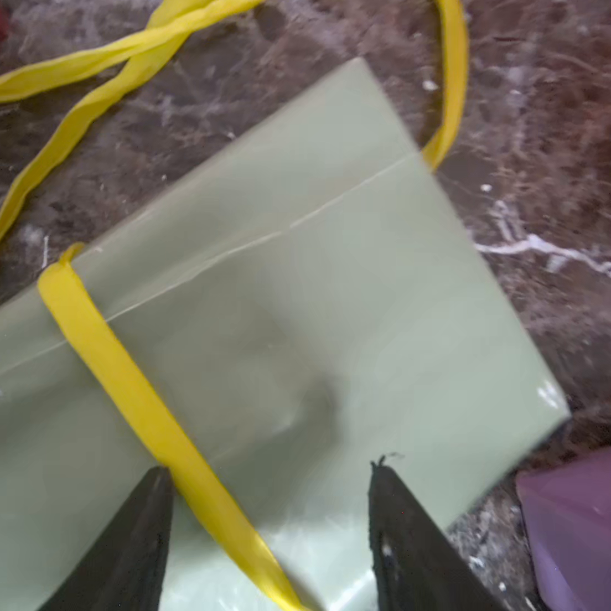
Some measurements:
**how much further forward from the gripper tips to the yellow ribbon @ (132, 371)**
1.2 cm

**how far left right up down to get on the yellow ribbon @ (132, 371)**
left by 3.4 cm, then up by 2.6 cm

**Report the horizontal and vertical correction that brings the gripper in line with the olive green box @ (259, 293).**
left by 0.2 cm, then up by 3.7 cm

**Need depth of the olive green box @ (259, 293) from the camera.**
10.5 cm

